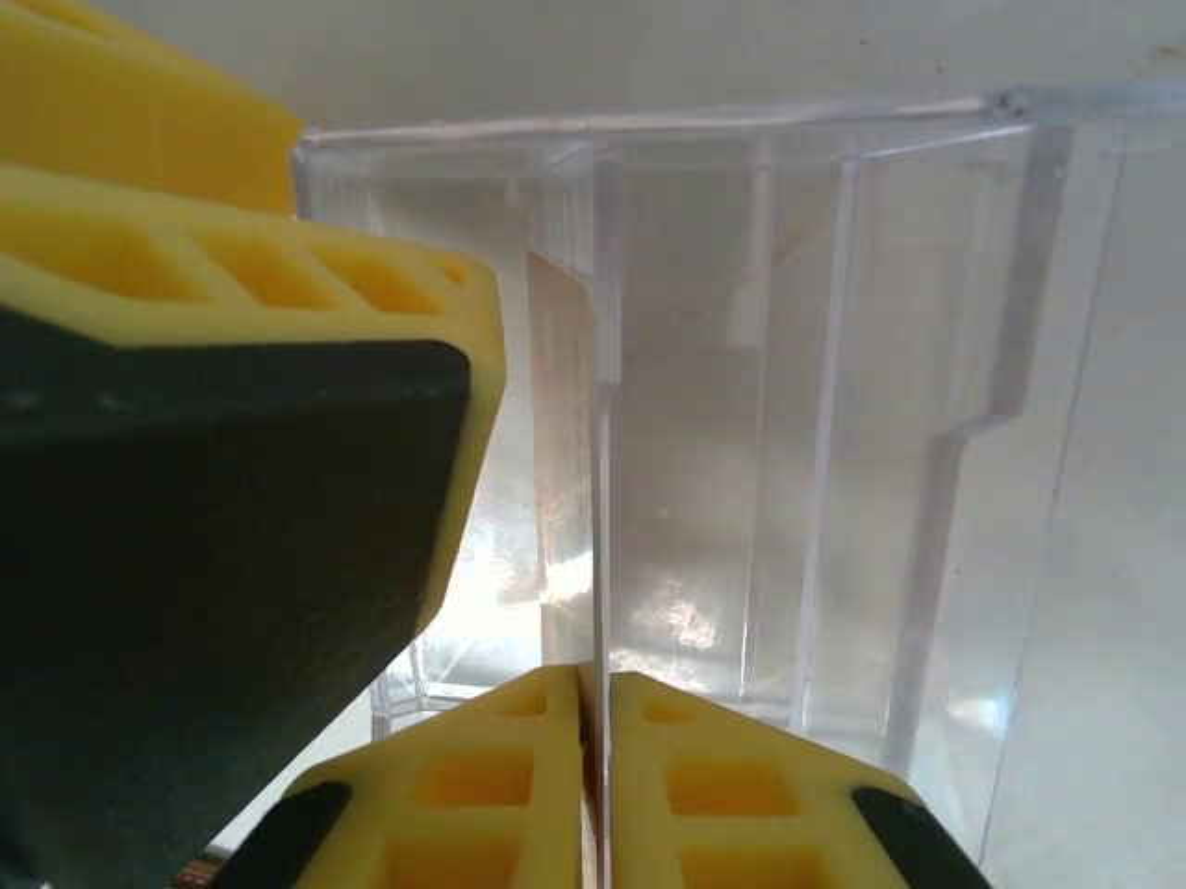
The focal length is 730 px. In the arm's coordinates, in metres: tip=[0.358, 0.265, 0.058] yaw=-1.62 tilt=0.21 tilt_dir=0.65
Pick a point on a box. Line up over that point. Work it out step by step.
Box: at (834, 471)
Spot straight below the gripper: (629, 564)
Offset right in the image ≈ 0.034 m
Offset up in the image ≈ 0.021 m
Image right, in the arm's axes = (cos(yaw), sin(yaw)) = (cos(-1.62), sin(-1.62)) = (-0.049, -0.999)
Image up, in the arm's axes = (-sin(yaw), cos(yaw)) = (0.999, -0.049)
Move = offset right * image right + offset up * image up = 0.034 * (-0.049, -0.999) + 0.021 * (0.999, -0.049) = (0.019, -0.035) m
Target = tip + move = (0.358, 0.265) + (0.019, -0.035) = (0.377, 0.230) m
Length of the move = sqrt(0.019^2 + (-0.035)^2) = 0.040 m
Lined up before moving (within 0.02 m)? 0.040 >= 0.02, so no
